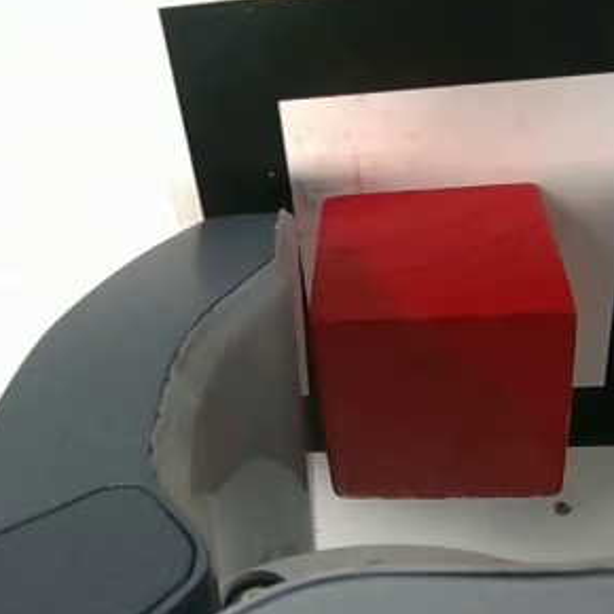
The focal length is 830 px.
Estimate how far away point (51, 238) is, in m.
0.169
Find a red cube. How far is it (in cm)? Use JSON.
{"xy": [441, 297], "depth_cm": 12.3}
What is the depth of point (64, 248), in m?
0.171
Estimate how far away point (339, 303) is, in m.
0.125
